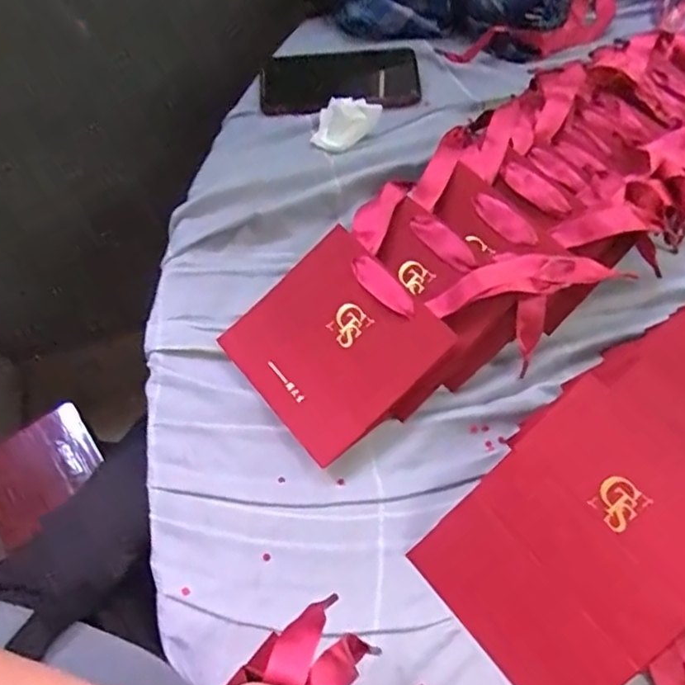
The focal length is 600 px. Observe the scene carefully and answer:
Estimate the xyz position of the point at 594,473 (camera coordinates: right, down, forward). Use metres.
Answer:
(0.165, 0.085, 0.392)

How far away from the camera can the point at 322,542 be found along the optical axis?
435 mm

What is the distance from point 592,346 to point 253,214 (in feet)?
1.01

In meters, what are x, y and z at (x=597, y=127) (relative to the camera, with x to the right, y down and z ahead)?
(0.223, -0.188, 0.524)

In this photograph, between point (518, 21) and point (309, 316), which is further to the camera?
point (518, 21)

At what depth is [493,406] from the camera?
1.523 feet

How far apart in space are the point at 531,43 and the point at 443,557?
52.6cm

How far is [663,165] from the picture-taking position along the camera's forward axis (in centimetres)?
46.7

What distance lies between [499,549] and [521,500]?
3.6 cm

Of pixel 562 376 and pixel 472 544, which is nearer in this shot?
pixel 472 544

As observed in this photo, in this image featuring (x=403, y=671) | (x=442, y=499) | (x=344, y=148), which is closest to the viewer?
(x=403, y=671)

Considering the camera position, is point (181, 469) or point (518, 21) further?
point (518, 21)

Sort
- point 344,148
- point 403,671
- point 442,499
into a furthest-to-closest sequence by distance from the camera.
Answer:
point 344,148
point 442,499
point 403,671

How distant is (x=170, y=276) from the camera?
20.97 inches

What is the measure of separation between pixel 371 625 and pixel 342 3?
0.61 meters

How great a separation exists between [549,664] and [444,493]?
0.13 m

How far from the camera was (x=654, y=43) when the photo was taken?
0.55 meters

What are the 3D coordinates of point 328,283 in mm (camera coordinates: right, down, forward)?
(-12, -47, 474)

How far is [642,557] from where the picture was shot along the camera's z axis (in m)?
0.37

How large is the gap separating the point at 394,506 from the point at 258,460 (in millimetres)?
109

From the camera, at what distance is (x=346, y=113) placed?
1.868 ft

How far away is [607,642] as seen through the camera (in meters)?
0.37

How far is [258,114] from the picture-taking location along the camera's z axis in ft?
2.02
